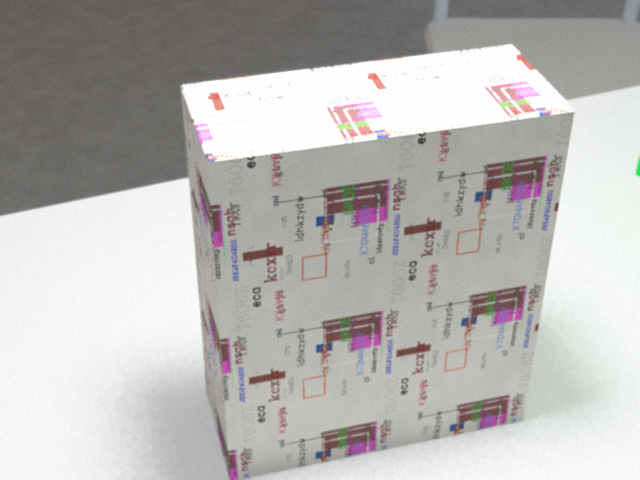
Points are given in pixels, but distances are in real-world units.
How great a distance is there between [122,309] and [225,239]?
0.694ft

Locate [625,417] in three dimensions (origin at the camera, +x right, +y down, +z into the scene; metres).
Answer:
(0.161, 0.093, 0.552)

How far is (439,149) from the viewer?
0.432 meters

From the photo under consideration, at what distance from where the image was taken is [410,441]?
0.534 m

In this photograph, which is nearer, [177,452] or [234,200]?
[234,200]

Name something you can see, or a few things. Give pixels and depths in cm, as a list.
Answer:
- box [371,250]: 45.4 cm

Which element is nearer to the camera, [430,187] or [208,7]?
[430,187]

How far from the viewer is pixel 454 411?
1.737 ft

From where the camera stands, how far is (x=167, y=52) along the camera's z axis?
118.82 inches

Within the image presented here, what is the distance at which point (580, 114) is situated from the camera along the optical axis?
81.4 cm

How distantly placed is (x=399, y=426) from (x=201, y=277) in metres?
0.125

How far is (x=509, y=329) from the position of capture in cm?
50.6

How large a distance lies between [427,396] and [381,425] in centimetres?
2.7

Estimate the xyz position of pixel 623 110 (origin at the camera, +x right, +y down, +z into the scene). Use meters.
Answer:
(0.237, -0.101, 0.819)

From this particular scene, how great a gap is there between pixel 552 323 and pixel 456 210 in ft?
0.614

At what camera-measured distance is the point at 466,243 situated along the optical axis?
0.466m

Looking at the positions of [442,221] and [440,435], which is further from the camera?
[440,435]

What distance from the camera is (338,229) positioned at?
44.2cm
